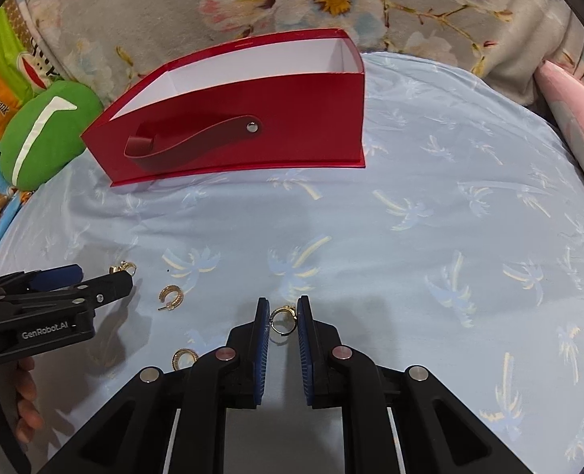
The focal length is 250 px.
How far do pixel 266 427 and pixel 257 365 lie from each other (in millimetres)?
63

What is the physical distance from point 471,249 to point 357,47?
0.472 metres

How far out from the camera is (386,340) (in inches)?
4.82

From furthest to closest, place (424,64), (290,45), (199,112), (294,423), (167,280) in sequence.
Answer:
1. (424,64)
2. (290,45)
3. (199,112)
4. (167,280)
5. (294,423)

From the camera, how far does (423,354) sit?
113 millimetres

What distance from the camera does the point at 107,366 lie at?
12.1 centimetres

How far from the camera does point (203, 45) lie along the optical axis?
394 millimetres

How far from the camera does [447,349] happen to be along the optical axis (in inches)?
4.40

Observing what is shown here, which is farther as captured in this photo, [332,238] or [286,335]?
[332,238]

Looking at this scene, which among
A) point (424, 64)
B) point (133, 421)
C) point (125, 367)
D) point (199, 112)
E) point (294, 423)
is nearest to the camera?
point (133, 421)

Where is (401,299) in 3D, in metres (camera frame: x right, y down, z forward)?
(0.066, 0.037, 0.137)

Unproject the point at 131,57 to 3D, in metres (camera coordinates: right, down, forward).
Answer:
(-0.367, -0.427, 0.375)

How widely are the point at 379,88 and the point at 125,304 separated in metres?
0.440

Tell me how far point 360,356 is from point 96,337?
18.7 centimetres

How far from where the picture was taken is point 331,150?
21.7 cm

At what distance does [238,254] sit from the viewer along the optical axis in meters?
0.173

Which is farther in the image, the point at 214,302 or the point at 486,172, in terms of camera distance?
the point at 486,172

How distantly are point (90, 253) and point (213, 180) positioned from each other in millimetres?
153

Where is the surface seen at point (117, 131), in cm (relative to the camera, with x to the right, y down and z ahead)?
(-18.8, -11.7, 20.4)

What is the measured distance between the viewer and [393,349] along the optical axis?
11.8 cm

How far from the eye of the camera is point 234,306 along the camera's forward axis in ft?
0.483

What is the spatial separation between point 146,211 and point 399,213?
0.233m

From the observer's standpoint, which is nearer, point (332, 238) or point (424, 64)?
point (332, 238)
